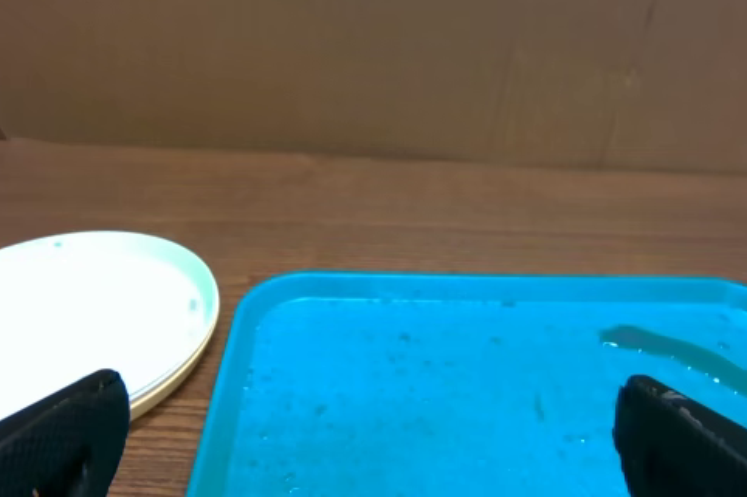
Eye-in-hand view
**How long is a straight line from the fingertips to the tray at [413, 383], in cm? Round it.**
23 centimeters

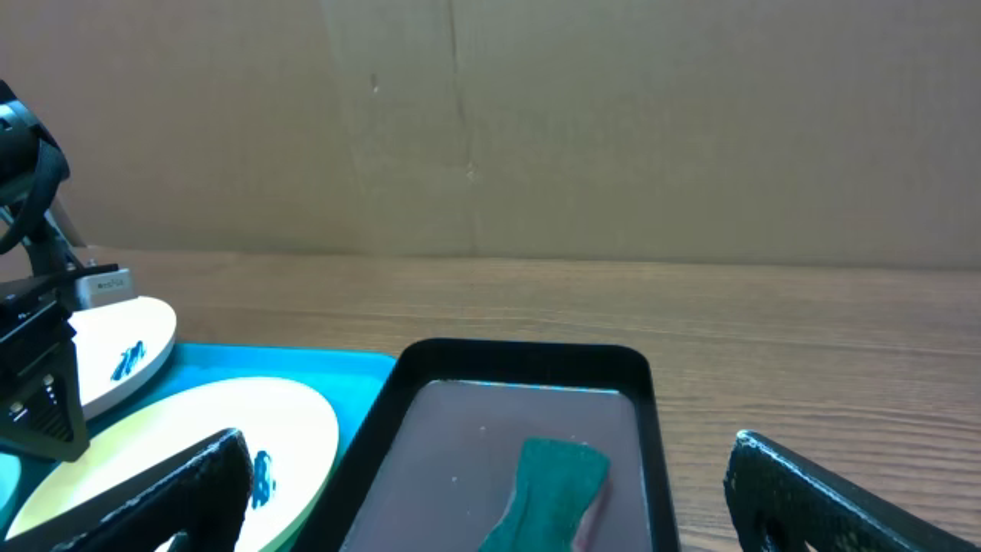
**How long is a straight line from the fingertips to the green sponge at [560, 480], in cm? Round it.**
22 centimeters

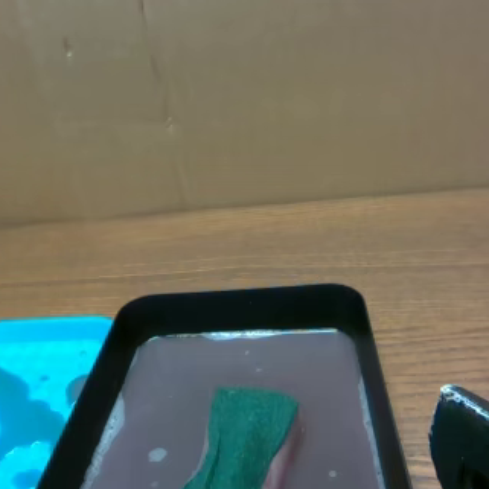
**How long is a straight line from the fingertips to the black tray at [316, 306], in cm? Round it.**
30 centimeters

